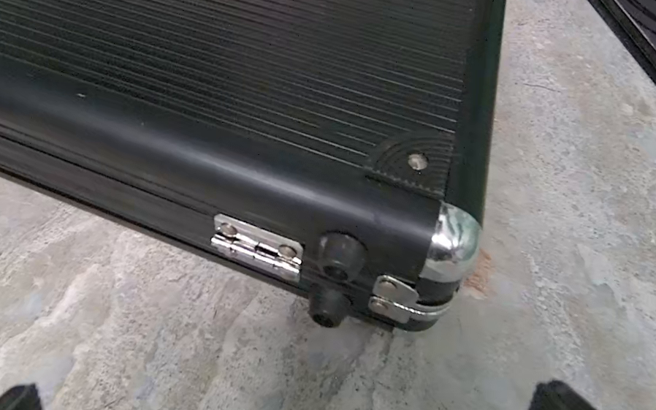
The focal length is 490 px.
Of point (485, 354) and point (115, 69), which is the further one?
point (485, 354)

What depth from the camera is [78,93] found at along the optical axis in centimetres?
15.9

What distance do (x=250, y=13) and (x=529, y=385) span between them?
0.17 metres

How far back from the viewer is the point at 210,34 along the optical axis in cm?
18.6

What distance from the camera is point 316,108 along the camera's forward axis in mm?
172

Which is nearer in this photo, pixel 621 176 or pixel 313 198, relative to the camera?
pixel 313 198

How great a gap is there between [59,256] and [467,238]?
15.2cm

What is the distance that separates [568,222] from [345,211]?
134 mm

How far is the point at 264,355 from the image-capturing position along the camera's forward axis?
18.4cm

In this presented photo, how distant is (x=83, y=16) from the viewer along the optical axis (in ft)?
0.60

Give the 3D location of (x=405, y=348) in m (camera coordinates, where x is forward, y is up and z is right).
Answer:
(0.194, -0.047, 0.027)

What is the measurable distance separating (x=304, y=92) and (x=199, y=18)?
57 mm

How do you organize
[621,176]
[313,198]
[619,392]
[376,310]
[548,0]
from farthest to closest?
[548,0], [621,176], [619,392], [376,310], [313,198]

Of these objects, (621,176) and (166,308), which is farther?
(621,176)

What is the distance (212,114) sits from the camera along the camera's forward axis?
0.16 meters

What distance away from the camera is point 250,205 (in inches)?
6.25

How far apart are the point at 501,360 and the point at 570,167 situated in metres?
0.11

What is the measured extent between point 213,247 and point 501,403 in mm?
113

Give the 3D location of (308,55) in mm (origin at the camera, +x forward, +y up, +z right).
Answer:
(187, 55, -8)

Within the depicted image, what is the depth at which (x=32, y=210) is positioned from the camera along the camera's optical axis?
0.648 feet

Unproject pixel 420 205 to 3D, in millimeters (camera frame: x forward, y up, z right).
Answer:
(154, 1, 27)

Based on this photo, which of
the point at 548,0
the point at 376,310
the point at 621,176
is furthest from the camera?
the point at 548,0

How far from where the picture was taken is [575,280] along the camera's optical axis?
0.730 ft
